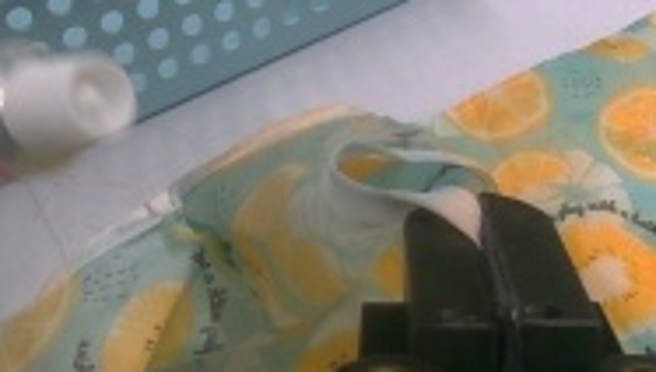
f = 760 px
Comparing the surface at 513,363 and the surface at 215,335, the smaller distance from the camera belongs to the surface at 513,363.
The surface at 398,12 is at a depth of 14.7 in.
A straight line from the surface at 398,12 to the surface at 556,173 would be 5.1 in long.
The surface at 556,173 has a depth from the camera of 11.3 in.
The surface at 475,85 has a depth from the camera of 13.2 in.
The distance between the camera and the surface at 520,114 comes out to 12.1 in.
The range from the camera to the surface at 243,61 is 13.7 in.
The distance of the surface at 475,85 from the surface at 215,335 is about 6.6 in.
